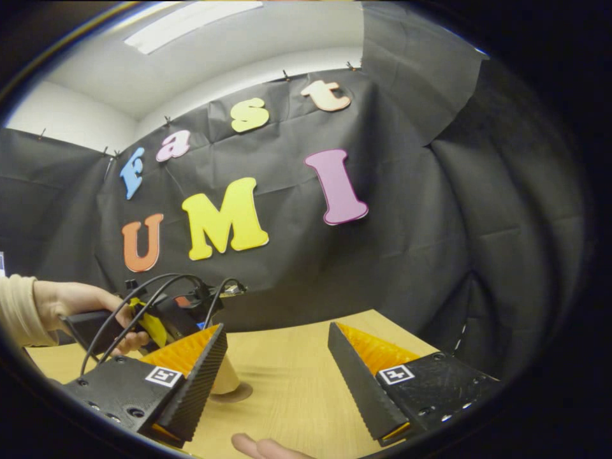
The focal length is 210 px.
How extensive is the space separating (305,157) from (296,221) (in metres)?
0.302

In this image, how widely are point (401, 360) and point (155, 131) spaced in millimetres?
1687

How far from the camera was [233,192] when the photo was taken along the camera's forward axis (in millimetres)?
796

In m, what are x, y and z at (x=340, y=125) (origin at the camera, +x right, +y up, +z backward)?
(0.158, 0.496, -0.756)

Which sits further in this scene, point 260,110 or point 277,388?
point 260,110

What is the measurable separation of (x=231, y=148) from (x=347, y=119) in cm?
56.1

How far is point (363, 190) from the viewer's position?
682mm

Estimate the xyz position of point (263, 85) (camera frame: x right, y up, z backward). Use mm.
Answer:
(-220, 1014, -933)

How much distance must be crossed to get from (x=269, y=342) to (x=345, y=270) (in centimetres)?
36.5

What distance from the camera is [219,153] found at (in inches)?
34.28

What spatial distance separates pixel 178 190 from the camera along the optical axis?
839 millimetres

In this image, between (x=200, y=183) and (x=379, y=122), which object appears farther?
(x=200, y=183)

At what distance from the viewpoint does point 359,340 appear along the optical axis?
111 mm

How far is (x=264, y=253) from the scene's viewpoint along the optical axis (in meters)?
0.720

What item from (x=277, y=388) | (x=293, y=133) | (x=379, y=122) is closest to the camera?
(x=277, y=388)

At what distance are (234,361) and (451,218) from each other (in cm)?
83.7

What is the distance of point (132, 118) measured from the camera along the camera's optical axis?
4.450 ft

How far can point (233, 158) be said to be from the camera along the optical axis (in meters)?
0.851

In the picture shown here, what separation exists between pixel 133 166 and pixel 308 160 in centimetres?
119.5

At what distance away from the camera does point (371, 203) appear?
677 millimetres

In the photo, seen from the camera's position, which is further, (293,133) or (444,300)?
(293,133)

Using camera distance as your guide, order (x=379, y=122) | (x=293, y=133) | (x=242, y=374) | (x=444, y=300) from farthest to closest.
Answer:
1. (x=293, y=133)
2. (x=379, y=122)
3. (x=444, y=300)
4. (x=242, y=374)

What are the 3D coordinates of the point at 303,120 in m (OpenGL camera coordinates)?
(0.003, 0.581, -0.831)
